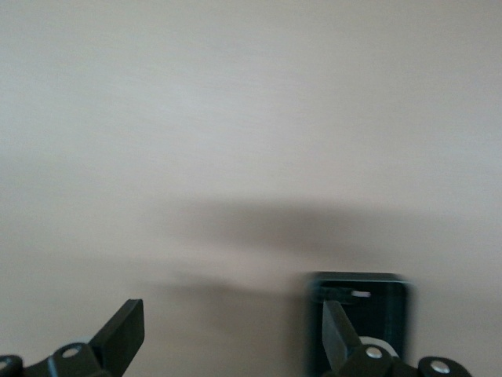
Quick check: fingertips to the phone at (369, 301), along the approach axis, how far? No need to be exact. About 4 cm along the axis.
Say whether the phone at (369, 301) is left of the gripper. no
